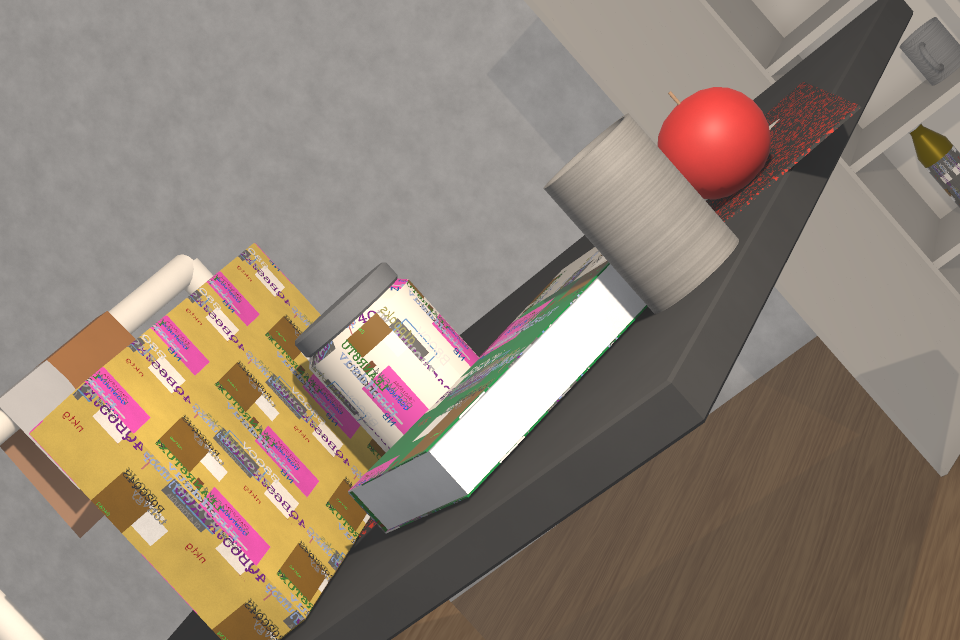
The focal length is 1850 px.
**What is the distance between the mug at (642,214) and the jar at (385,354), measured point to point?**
22.9 centimetres

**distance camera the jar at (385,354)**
119.4 centimetres

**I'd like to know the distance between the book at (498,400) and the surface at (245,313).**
29.3 centimetres

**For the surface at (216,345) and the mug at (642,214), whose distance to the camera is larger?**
the surface at (216,345)

